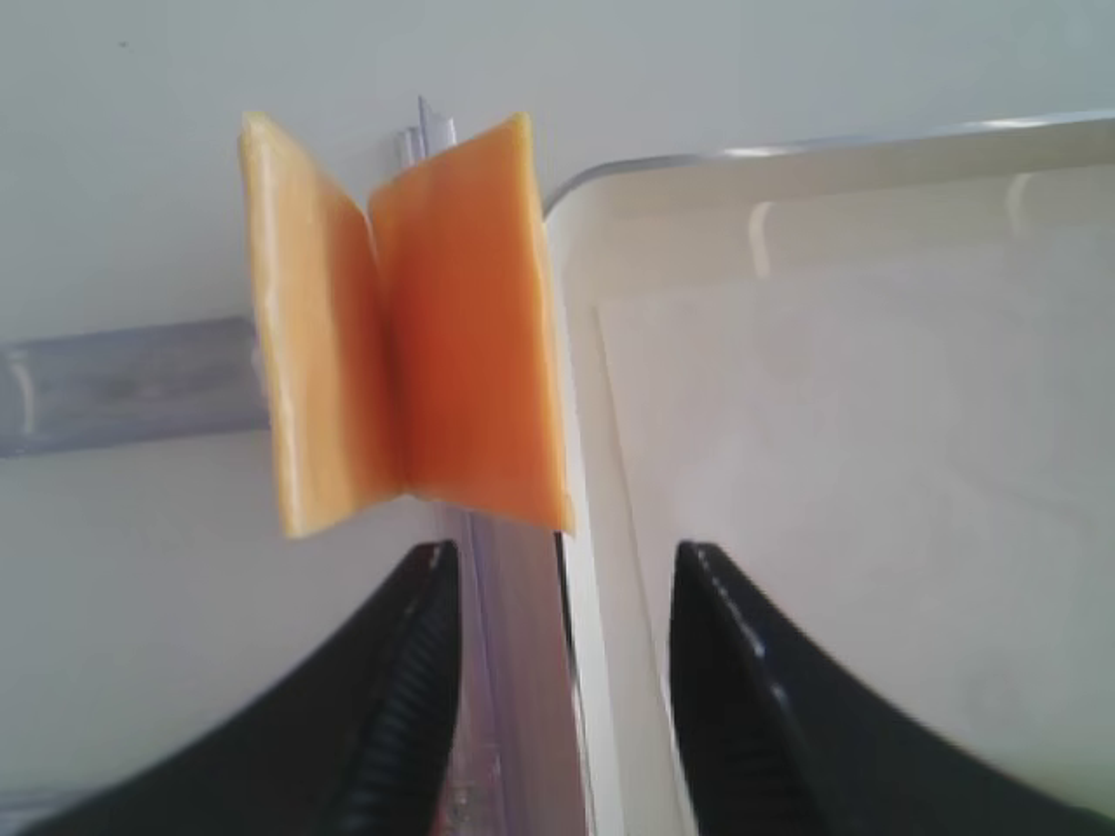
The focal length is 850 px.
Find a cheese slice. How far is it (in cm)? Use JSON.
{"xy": [319, 314], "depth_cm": 18.1}
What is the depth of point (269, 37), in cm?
26.1
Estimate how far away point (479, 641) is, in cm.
26.2
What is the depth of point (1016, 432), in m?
0.258
